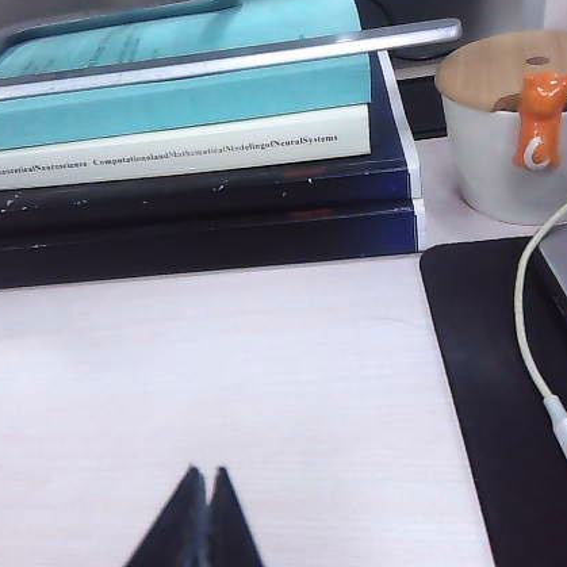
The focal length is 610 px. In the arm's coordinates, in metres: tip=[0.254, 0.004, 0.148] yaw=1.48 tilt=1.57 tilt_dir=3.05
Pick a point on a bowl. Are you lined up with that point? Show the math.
Bowl: at (540, 121)
Going straight down, the gripper lands: below the picture
Gap right in the picture ≈ 0.126 m
Gap up in the picture ≈ 0.222 m
Picture right, in the arm's axes = (cos(yaw), sin(yaw)) = (cos(1.48), sin(1.48)) = (0.091, 0.996)
Picture up, in the arm's axes = (-sin(yaw), cos(yaw)) = (-0.996, 0.091)
Move = gap right × picture right + gap up × picture up = 0.126 × (0.091, 0.996) + 0.222 × (-0.996, 0.091) = (-0.210, 0.146) m
New position = tip + move = (0.254, 0.004) + (-0.210, 0.146) = (0.044, 0.150) m
Length of the move = √((-0.210)² + 0.146²) = 0.256 m
Lined up (within 0.02 m)? 0.256 ≥ 0.02, so no
